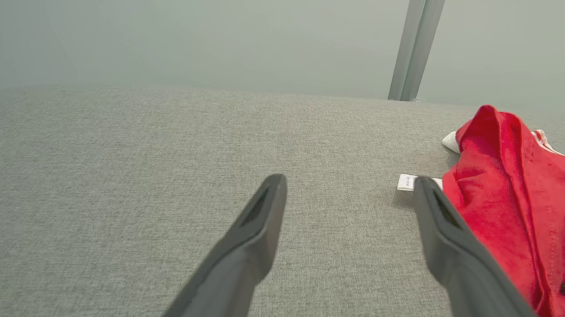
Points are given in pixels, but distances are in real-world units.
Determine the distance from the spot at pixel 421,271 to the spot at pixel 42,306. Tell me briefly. The distance is about 0.208 metres.
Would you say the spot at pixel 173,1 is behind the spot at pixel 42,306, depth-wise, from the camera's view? Yes.
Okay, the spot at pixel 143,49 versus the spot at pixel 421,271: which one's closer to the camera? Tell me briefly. The spot at pixel 421,271, by the look of it.
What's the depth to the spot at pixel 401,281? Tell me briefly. I'd say 0.181 metres.
